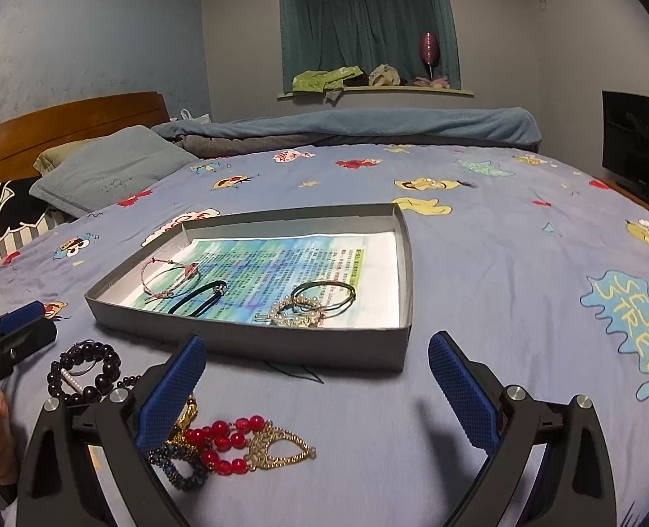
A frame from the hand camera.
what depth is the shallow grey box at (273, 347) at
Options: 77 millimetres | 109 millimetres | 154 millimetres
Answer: 154 millimetres
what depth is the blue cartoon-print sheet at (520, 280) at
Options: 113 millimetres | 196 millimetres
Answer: 196 millimetres
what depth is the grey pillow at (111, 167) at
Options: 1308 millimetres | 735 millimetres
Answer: 735 millimetres
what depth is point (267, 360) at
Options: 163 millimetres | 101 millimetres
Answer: 163 millimetres
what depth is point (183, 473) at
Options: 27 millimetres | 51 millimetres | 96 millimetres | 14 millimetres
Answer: 96 millimetres
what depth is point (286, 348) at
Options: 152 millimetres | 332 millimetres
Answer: 152 millimetres
